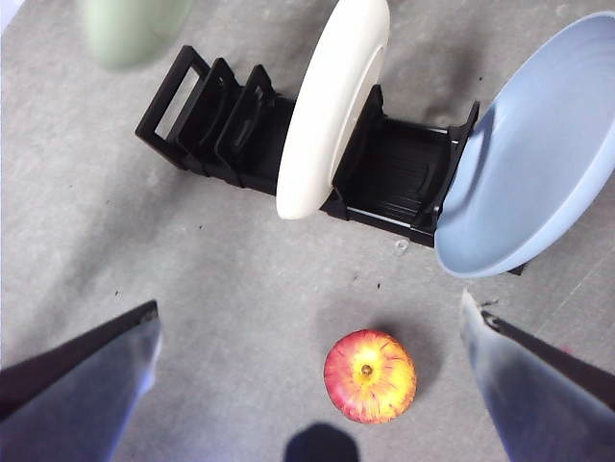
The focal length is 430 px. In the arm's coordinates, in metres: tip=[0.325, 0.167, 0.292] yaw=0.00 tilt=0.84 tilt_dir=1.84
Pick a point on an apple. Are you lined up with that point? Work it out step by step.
Apple: at (370, 376)
Spot straight below the gripper: (392, 381)
Gap right in the picture ≈ -0.017 m
Gap up in the picture ≈ 0.004 m
Picture right, in the arm's axes = (cos(yaw), sin(yaw)) = (cos(0.00), sin(0.00)) = (1.000, 0.000)
Picture up, in the arm's axes = (-sin(yaw), cos(yaw)) = (0.000, 1.000)
Move = gap right * picture right + gap up * picture up = -0.017 * (1.000, 0.000) + 0.004 * (0.000, 1.000) = (-0.017, 0.004) m
New position = tip + move = (0.325, 0.167) + (-0.017, 0.004) = (0.308, 0.171) m
Distance to move = sqrt((-0.017)^2 + 0.004^2) = 0.017 m
Lined up (within 0.02 m)? 0.017 < 0.02, so yes
